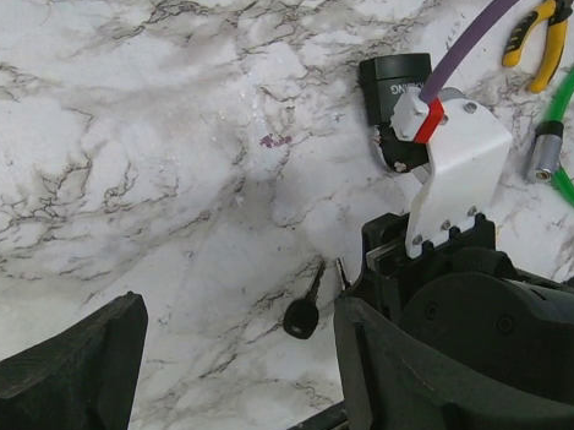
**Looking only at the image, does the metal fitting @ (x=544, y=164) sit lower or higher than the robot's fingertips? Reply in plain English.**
The metal fitting @ (x=544, y=164) is higher in the image.

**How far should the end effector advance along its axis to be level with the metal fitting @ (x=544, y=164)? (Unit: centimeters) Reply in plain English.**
Around 25.4 cm to go.

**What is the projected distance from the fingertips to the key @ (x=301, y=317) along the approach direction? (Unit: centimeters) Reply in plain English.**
About 10.6 cm, forward only.

